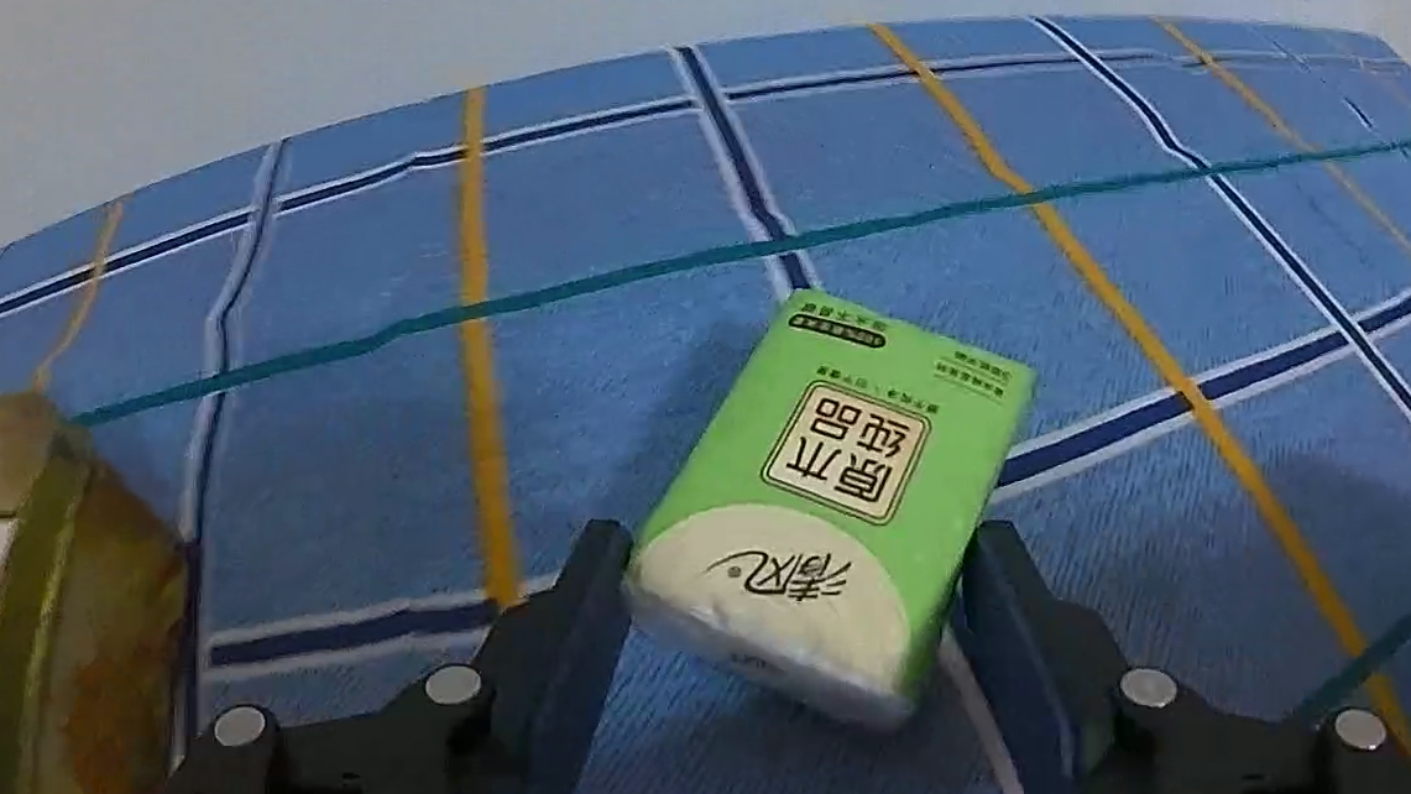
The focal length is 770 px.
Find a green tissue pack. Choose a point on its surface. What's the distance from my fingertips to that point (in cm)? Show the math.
Where the fingertips would meet: at (795, 542), depth ≈ 13.1 cm
Green tissue pack: at (803, 547), depth ≈ 11.0 cm
Forward = object depth - fingertip depth = 11.0 - 13.1 = -2.1 cm
Right of the fingertips ≈ 0.1 cm
Down from the fingertips ≈ -0.5 cm
Distance = √(forward² + right² + down²) = √((-2.1)² + 0.1² + (-0.5)²) = 2.2 cm
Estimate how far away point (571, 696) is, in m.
0.08
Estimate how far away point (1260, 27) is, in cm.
38.1
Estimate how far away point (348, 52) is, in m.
0.26
